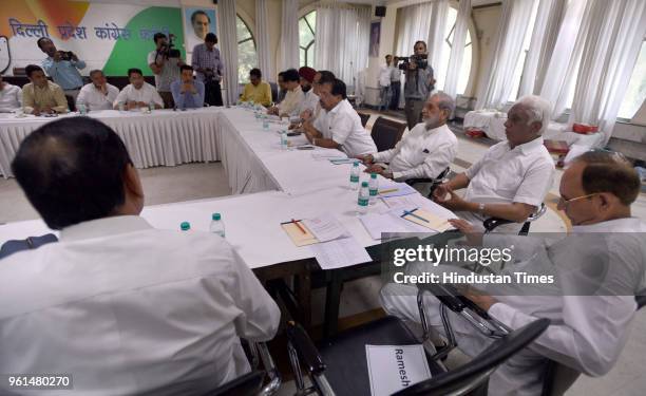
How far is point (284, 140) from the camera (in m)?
2.906
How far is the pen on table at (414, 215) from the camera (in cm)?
164.6
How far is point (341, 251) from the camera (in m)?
1.328
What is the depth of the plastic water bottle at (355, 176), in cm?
202.7
